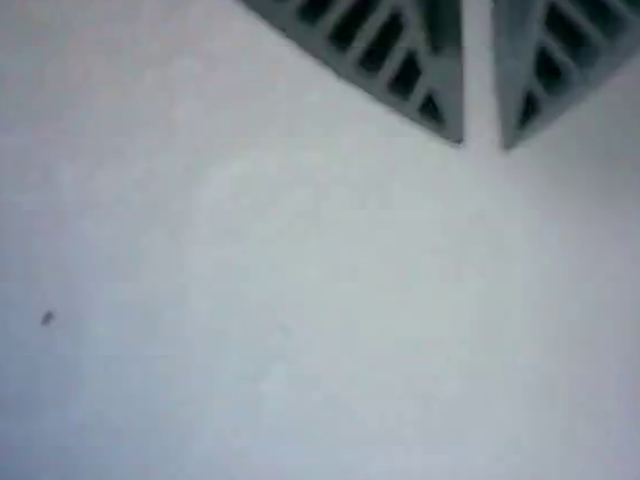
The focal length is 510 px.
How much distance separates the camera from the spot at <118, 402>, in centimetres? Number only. 15.6
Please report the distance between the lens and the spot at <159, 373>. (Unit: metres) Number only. 0.159
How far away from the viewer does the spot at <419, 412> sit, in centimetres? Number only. 16.1
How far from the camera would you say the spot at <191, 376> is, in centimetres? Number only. 16.0
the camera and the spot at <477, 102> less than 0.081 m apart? No
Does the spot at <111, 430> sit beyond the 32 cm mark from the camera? No
